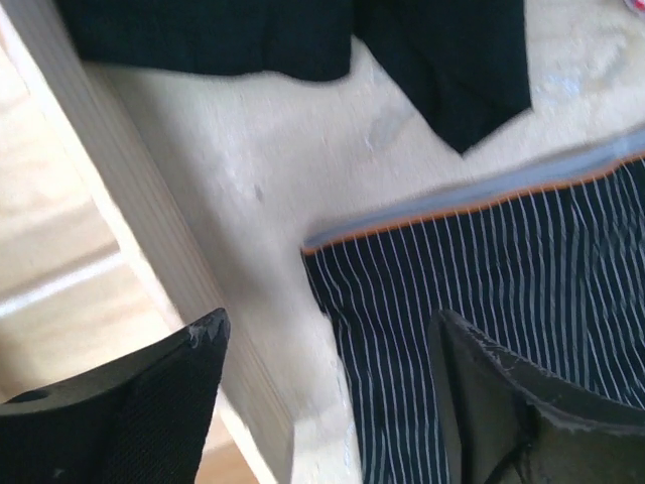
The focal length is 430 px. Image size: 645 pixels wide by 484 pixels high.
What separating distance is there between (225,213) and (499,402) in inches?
5.47

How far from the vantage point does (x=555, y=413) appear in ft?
0.21

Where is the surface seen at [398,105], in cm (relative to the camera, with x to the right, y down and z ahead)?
(3.2, -5.7, 18.0)

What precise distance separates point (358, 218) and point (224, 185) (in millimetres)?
59

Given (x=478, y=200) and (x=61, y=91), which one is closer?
(x=61, y=91)

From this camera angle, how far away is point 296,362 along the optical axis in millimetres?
210

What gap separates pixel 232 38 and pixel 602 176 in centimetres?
16.6

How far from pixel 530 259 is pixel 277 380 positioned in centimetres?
13.4

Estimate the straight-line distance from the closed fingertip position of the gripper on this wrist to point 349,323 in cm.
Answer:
5.5

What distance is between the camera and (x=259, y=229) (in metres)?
0.19

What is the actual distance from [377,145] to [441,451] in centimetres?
16.0

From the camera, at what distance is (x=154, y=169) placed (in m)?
0.18

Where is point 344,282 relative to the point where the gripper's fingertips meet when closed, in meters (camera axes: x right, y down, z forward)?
(0.005, -0.008, 0.049)

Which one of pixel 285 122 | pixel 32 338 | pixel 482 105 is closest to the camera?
pixel 482 105

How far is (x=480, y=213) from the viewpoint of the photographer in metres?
0.19

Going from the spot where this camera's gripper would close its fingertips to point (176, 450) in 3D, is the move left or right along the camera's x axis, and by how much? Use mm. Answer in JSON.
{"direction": "left", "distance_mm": 41}

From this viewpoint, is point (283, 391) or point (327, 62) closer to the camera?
point (327, 62)

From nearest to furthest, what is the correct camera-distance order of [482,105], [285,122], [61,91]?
1. [61,91]
2. [482,105]
3. [285,122]

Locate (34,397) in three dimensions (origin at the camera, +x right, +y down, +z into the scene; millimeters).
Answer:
(-50, 27, 79)

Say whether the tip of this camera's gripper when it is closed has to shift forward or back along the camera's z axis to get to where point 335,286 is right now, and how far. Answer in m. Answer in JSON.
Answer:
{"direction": "forward", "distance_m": 0.050}

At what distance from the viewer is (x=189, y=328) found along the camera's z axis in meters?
0.12

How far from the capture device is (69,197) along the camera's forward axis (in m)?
0.19

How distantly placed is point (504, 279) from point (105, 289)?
0.590 feet

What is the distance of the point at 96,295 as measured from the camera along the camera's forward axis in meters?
0.20

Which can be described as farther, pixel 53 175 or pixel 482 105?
pixel 53 175

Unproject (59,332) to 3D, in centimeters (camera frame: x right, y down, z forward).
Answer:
(-11.7, 4.0, 20.2)

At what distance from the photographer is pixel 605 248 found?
0.19m
